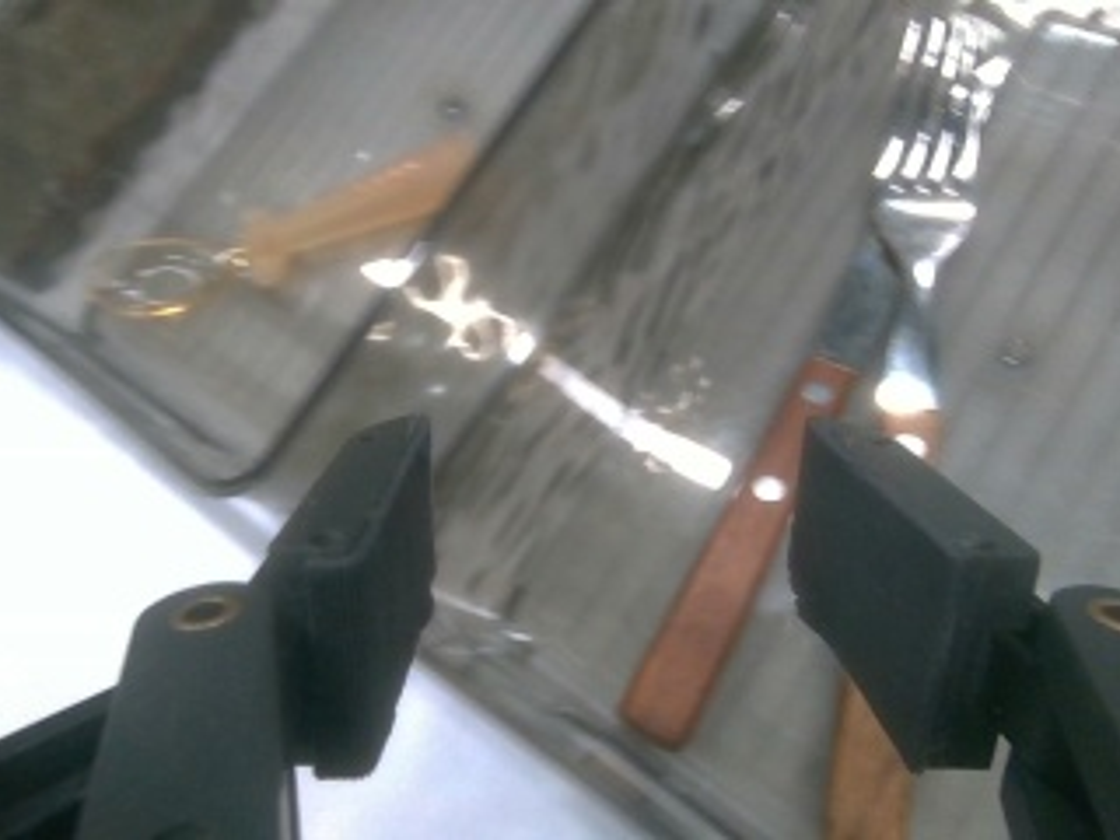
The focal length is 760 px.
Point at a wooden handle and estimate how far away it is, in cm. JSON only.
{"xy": [666, 694], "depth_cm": 16.8}
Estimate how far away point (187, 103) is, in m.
0.277
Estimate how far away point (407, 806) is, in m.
0.187
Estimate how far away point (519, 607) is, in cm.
19.4
